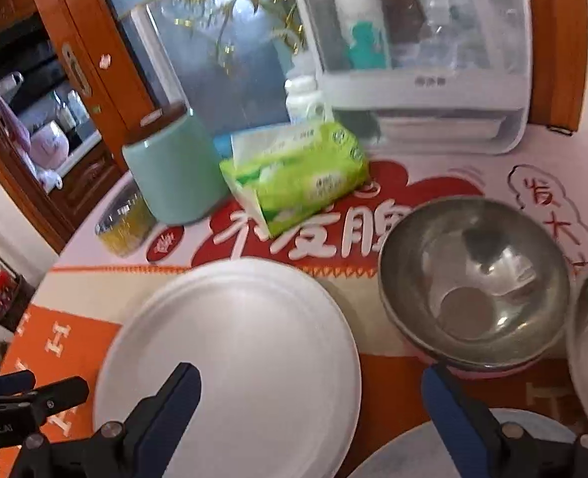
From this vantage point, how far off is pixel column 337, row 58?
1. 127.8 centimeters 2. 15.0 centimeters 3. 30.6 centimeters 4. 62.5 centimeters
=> 3
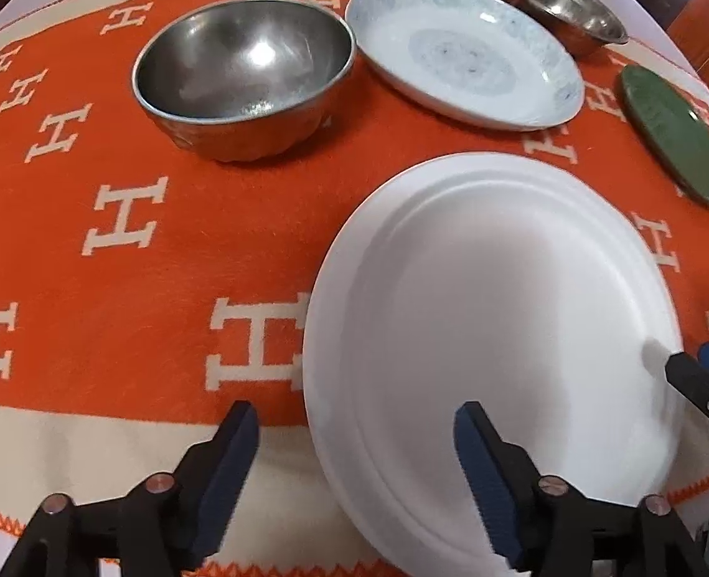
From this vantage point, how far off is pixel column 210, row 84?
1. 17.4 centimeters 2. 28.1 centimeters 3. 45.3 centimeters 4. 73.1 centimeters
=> 1
